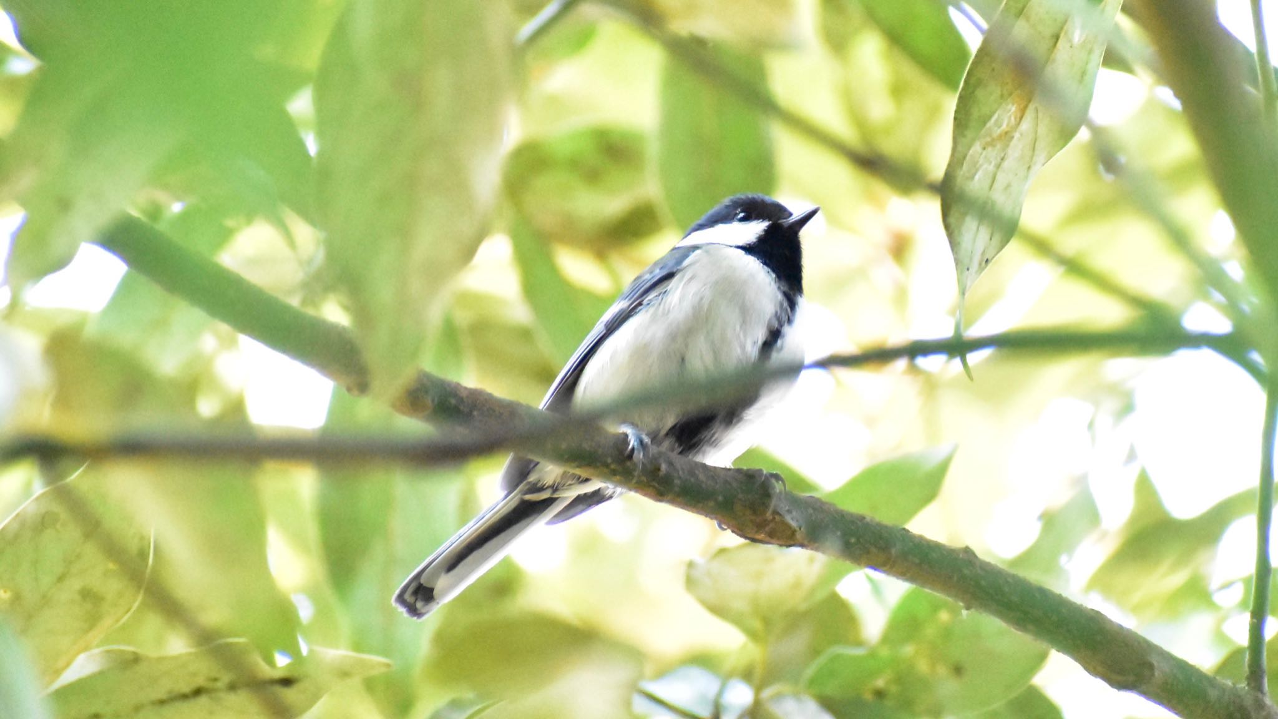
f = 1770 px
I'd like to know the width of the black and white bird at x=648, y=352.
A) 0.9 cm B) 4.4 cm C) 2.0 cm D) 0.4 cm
B) 4.4 cm
